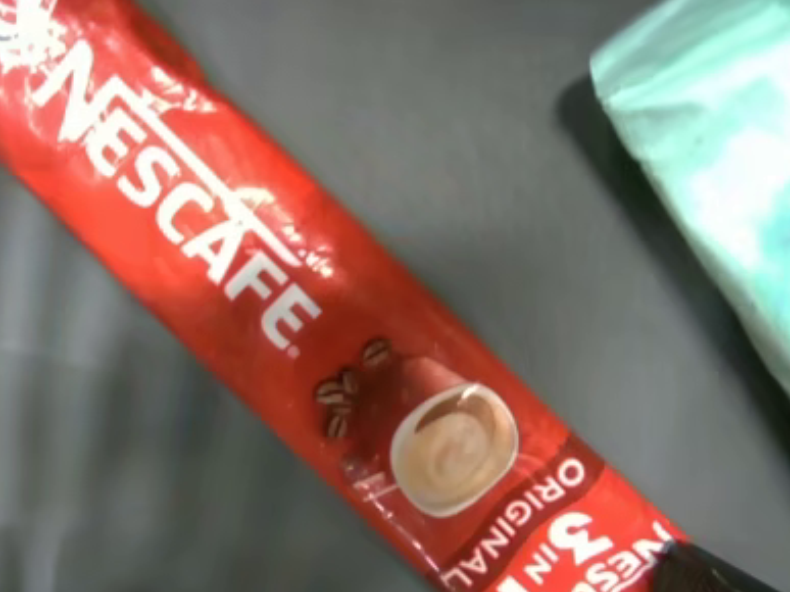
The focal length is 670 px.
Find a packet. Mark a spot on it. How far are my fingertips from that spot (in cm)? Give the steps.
Where the fingertips would meet: pixel (322, 582), depth ≈ 9.5 cm
Packet: pixel (43, 60), depth ≈ 9.1 cm
Forward = object depth - fingertip depth = 9.1 - 9.5 = -0.4 cm
Right of the fingertips ≈ -3.9 cm
Down from the fingertips ≈ -7.4 cm
Distance = √(forward² + right² + down²) = √((-0.4)² + (-3.9)² + (-7.4)²) = 8.4 cm
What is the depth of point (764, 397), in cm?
9.2
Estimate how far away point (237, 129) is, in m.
0.092
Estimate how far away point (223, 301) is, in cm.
9.5
